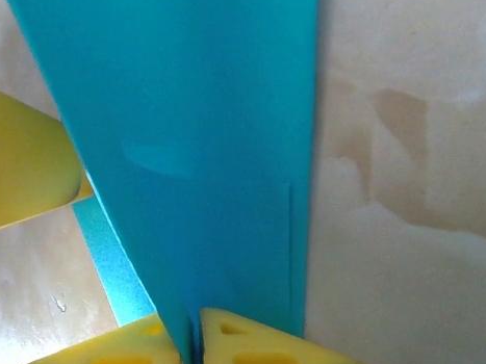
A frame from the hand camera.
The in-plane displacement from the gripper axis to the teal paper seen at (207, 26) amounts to 0.3 cm to the right and 6.2 cm up.
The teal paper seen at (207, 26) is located 6.9 cm from the end effector's fingertips.
